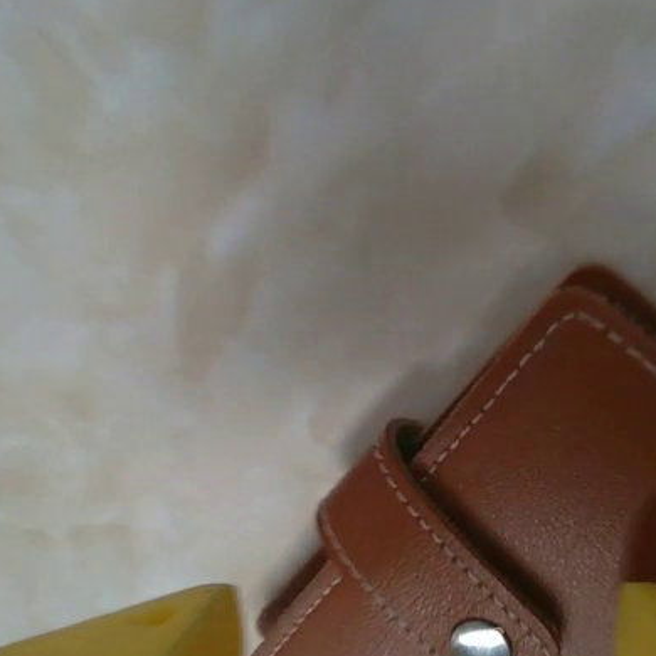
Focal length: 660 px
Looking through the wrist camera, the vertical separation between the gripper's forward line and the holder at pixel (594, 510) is 1 cm up.
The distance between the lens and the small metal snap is 10 cm.
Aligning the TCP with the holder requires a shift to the right.
